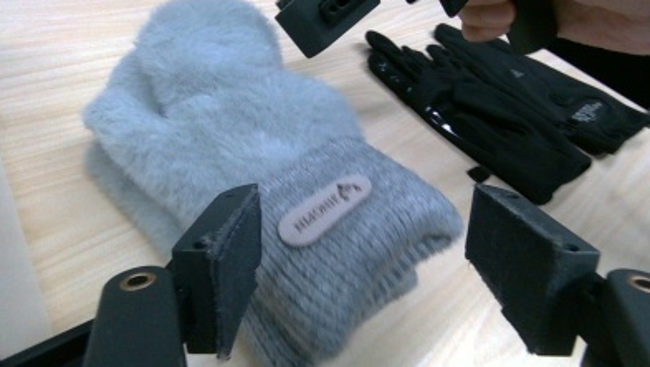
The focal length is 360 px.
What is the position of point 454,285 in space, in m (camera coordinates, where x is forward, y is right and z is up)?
(0.198, 0.072, -0.057)

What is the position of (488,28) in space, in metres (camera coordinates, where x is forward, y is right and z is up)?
(0.218, 0.101, 0.095)

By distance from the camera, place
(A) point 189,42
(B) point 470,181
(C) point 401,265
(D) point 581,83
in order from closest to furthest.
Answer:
1. (C) point 401,265
2. (A) point 189,42
3. (B) point 470,181
4. (D) point 581,83

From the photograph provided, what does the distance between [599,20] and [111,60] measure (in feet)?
1.024

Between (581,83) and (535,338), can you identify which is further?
(581,83)

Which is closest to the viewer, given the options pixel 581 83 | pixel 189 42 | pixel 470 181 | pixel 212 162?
pixel 212 162

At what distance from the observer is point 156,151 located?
16.8 centimetres

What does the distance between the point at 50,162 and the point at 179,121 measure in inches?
3.38

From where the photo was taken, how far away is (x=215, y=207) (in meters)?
0.087

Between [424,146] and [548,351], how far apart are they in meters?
0.212

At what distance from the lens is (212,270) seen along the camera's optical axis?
6.9cm

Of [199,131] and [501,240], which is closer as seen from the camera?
[501,240]

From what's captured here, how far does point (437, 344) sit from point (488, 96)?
0.225m

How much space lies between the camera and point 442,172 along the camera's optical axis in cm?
25.7

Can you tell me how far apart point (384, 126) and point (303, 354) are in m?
0.190

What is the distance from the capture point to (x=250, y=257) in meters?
0.091

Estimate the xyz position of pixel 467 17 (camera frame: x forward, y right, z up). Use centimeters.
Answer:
(21.6, 8.7, 10.1)

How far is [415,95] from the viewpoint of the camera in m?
0.299

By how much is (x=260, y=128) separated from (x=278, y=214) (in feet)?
0.180

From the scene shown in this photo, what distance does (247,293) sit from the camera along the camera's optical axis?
8.8cm

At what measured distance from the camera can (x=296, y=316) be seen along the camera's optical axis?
12.3cm

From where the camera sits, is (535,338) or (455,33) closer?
(535,338)

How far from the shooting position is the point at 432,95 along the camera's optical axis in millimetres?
301
